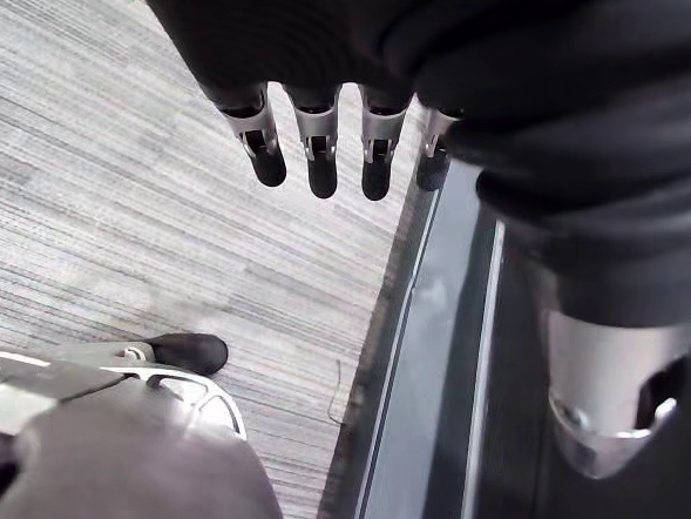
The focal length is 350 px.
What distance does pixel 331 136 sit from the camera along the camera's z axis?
15.5cm

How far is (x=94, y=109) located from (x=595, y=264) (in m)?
0.710

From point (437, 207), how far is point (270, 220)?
0.985 ft

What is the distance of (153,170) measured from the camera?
1.937ft

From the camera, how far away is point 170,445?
14.9cm

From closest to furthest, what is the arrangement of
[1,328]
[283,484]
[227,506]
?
[227,506], [1,328], [283,484]

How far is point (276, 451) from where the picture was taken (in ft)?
1.818

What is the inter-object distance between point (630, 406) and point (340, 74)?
103mm

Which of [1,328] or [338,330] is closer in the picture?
[1,328]

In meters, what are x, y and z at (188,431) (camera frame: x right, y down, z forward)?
(-0.075, 0.083, 0.171)

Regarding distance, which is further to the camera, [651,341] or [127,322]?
[127,322]

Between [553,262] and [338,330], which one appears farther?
[338,330]

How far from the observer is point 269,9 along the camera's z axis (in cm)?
7.1

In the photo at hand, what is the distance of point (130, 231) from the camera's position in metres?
0.555

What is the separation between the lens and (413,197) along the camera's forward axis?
79.4 cm

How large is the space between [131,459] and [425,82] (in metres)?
0.152

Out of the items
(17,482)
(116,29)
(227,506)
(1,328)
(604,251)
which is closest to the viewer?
(604,251)

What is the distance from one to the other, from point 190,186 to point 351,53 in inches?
23.21

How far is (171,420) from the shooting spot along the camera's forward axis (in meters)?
0.174

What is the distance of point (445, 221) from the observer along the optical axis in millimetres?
639

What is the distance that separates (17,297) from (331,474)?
20.36 inches

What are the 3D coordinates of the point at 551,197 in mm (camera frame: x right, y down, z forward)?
(37, -11, 62)

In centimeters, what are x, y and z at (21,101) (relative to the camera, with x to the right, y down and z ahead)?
(-46.5, -22.6, 54.3)
